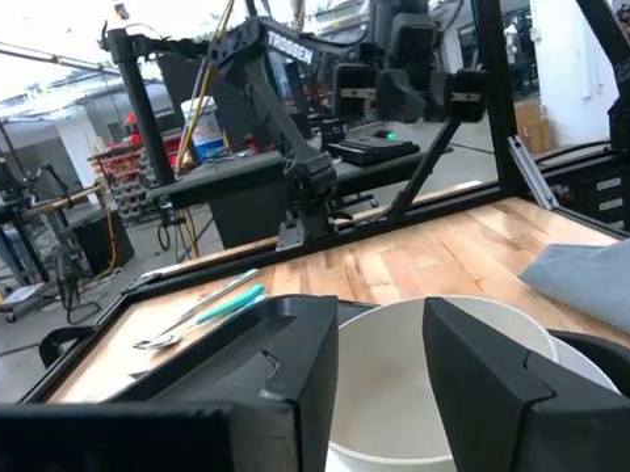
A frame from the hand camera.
Q: Is the point at (218, 182) at a shallower depth than the point at (0, 159)? (Y/N)
A: Y
Q: Which is nearer in depth, the point at (558, 80) or the point at (314, 387)?
A: point at (314, 387)
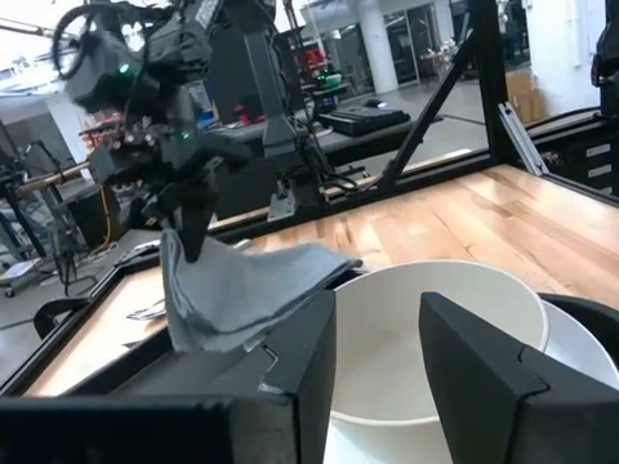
Q: Is the point at (477, 377) at a shallower depth than the point at (560, 168)? (Y/N)
A: Y
Q: Which is nearer in depth, the point at (83, 231) or the point at (123, 304)?
A: point at (123, 304)
